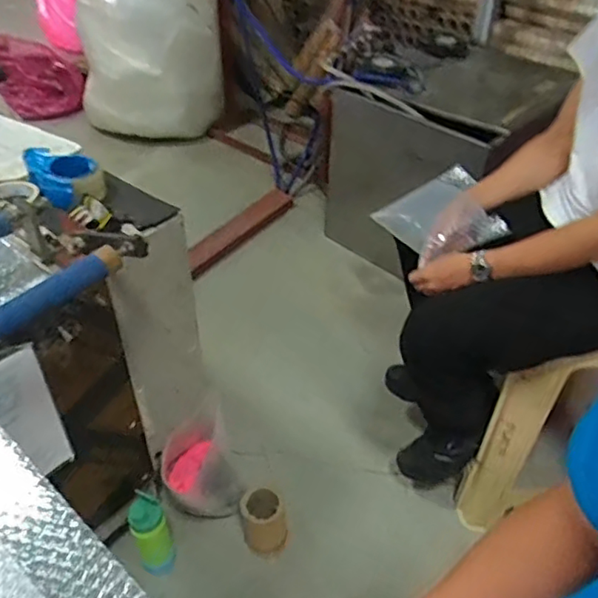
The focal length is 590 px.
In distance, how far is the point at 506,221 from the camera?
3.848ft

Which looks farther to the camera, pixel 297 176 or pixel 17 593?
pixel 297 176

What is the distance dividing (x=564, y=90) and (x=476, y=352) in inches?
32.89

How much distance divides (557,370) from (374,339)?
747 millimetres

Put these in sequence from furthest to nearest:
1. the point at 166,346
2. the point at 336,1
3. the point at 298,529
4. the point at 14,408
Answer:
the point at 336,1 → the point at 298,529 → the point at 166,346 → the point at 14,408

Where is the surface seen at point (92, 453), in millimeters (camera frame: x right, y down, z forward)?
(-380, 284, 1090)

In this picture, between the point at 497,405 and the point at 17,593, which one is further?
the point at 497,405

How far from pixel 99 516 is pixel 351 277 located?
111.8 cm

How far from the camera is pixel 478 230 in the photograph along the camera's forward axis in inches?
46.03

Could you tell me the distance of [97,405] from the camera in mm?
1035

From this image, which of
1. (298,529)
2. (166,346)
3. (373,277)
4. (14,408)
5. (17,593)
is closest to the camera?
(17,593)

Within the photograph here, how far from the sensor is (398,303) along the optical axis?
1978 millimetres

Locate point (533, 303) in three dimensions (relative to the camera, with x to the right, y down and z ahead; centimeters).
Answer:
(42.0, 0.9, 105.7)

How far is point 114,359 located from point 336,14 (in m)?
2.154

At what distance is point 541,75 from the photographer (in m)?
2.093

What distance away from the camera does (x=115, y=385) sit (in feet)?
3.464

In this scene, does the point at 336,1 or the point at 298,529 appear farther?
the point at 336,1

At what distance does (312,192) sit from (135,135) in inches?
36.09

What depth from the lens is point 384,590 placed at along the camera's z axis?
1.369m

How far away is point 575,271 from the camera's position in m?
0.982

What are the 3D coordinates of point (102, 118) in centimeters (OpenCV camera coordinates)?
(-90.4, -83.3, 272.4)

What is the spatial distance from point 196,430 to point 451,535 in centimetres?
65.7

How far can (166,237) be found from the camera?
98.8cm
